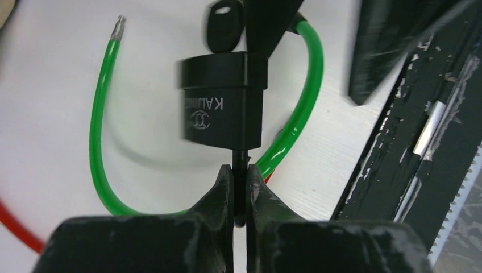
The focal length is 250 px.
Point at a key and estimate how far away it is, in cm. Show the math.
Pixel: (225, 29)
Edge pixels: (206, 26), (244, 26)
Span in the image = 244 - 206 = 38 px
Actual span ≈ 2.1 cm
Depth = focal length · actual span / span in the image = 250 · 2.1 / 38 = 13.8 cm
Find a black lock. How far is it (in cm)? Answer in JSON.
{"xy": [221, 102], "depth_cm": 12.7}
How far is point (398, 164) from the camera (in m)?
0.297
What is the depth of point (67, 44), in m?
0.321
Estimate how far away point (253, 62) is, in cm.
12.3
